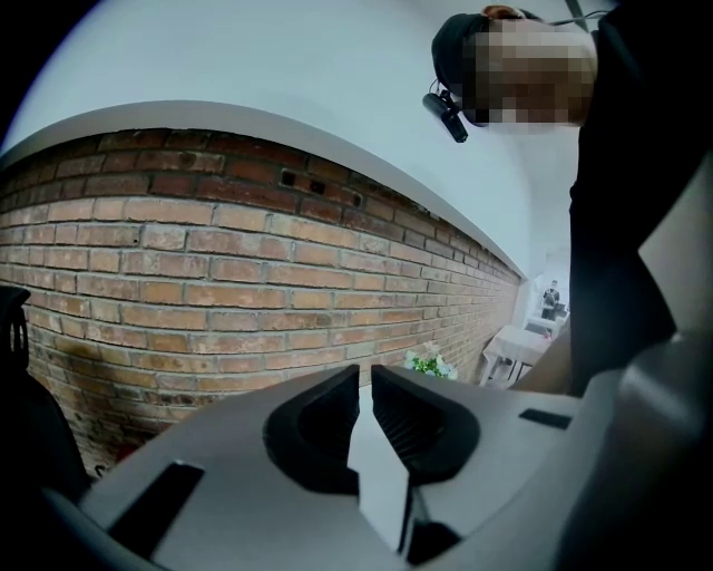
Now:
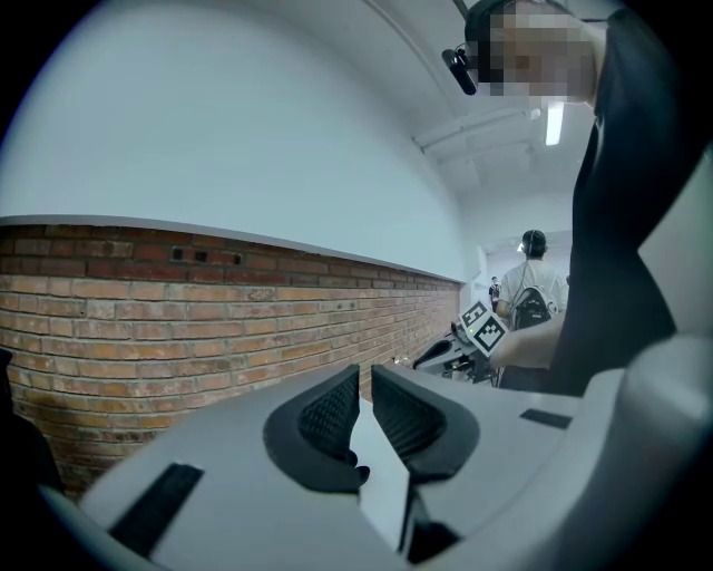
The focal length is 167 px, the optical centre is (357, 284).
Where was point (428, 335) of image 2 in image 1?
[489, 324]
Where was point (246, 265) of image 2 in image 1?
[366, 210]
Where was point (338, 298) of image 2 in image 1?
[437, 266]
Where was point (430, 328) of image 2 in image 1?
[492, 318]
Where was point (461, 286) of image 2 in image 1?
[522, 281]
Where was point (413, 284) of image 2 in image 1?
[491, 268]
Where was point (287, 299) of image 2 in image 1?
[398, 257]
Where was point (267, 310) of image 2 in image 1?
[379, 265]
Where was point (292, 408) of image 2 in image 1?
on the gripper
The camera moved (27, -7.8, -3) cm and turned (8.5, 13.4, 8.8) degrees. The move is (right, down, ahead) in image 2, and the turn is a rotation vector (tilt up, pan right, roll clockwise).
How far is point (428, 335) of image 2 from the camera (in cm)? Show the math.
Match in image 1: (489, 324)
Lens distortion: too large to triangulate
Depth ~ 157.9 cm
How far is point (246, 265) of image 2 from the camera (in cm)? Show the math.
Match in image 1: (366, 210)
Lens distortion: too large to triangulate
Depth ~ 52.5 cm
